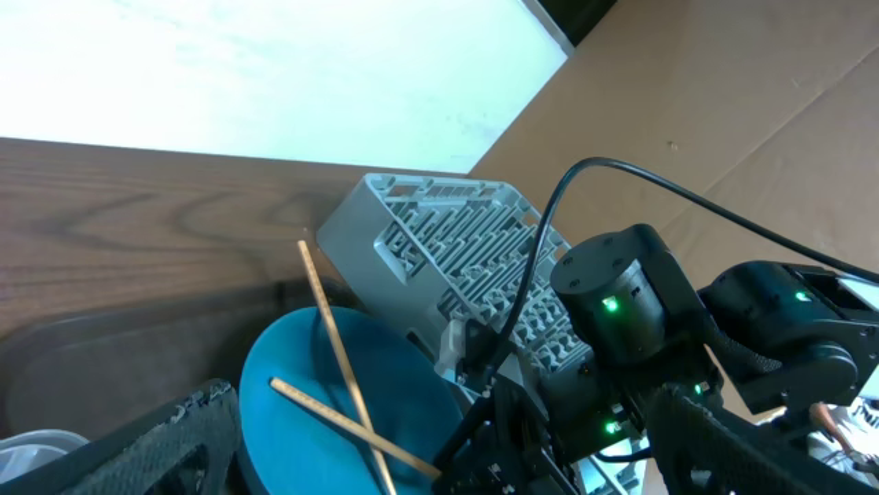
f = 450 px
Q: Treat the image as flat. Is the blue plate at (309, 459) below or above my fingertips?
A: below
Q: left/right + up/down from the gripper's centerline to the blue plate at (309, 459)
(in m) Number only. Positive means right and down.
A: (-0.099, 0.217)
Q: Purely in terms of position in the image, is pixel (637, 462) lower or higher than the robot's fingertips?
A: lower
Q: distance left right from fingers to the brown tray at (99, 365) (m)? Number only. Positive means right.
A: -0.227
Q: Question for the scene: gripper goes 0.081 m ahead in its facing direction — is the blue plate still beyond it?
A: yes
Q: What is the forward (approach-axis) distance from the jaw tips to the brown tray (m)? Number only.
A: 0.157
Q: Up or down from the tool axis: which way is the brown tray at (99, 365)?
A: down
